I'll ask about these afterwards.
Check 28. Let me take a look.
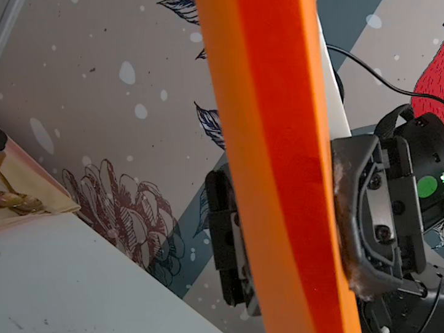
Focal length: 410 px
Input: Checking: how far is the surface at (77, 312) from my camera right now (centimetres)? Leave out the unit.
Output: 63.3
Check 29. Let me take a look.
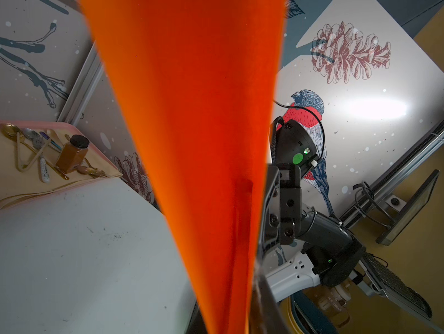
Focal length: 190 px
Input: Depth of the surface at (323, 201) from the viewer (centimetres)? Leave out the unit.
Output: 67.5
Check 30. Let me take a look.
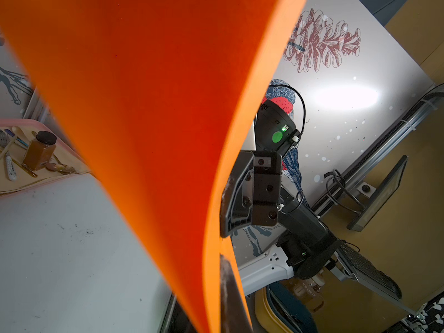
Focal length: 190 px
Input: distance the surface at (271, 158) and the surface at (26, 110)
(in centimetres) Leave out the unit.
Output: 90.0
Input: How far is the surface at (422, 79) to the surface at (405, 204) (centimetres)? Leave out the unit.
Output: 44.0
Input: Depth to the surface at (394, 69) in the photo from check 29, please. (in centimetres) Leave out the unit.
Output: 53.2
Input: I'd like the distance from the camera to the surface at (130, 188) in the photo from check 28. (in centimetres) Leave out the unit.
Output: 81.5
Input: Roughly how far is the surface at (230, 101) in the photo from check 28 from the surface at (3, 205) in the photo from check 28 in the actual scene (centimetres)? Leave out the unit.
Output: 69.3
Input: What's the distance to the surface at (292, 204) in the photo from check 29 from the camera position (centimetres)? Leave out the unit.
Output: 17.4
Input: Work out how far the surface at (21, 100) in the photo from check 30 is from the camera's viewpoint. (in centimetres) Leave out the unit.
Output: 62.7
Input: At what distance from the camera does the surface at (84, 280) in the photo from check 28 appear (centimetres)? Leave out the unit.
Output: 68.6
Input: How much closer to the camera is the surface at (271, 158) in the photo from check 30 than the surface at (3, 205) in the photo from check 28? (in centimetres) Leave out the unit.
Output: 52.0
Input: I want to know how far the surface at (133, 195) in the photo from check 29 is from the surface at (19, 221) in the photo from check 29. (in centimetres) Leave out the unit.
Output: 29.6
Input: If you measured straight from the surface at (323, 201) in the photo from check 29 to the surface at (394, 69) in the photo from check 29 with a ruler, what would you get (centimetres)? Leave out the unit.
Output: 45.6
